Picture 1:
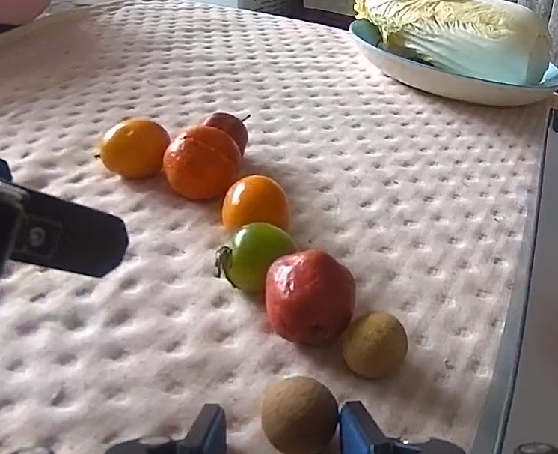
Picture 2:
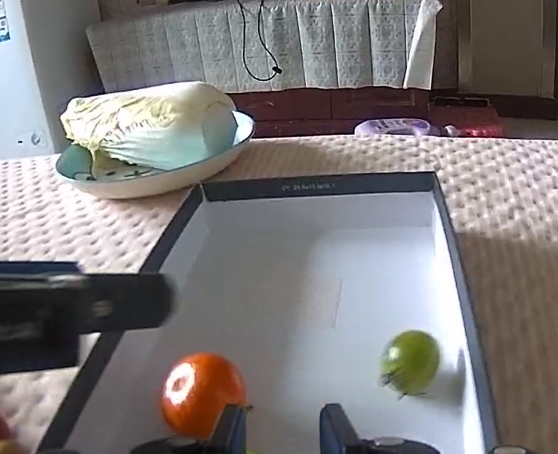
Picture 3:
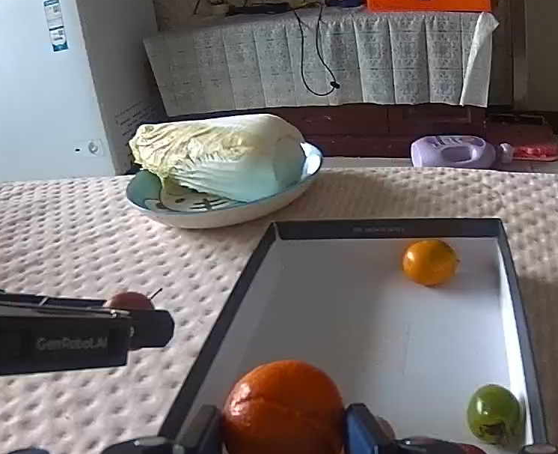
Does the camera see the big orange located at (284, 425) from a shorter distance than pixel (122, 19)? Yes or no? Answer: Yes
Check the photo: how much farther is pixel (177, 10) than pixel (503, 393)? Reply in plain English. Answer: Close to 2014mm.
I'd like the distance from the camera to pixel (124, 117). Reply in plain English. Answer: 2011mm, roughly.
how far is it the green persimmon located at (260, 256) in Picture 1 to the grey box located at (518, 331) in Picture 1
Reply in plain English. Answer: Just about 102mm.
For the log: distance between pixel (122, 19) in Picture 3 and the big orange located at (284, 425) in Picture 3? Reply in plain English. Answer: 2109mm
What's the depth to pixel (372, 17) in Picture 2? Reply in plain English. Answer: About 1632mm from the camera.
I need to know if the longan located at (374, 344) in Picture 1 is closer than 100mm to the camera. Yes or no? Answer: No
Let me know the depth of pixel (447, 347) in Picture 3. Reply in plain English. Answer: Around 325mm.
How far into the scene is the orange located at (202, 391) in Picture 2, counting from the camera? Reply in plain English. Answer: 221mm, roughly.
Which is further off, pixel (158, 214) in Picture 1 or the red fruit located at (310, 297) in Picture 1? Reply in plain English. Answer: Pixel (158, 214) in Picture 1 is the farther one.
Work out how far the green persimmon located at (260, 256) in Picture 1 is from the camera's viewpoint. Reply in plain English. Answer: Looks like 217mm.
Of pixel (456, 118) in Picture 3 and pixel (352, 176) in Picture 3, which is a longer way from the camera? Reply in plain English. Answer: Pixel (456, 118) in Picture 3 is the farther one.
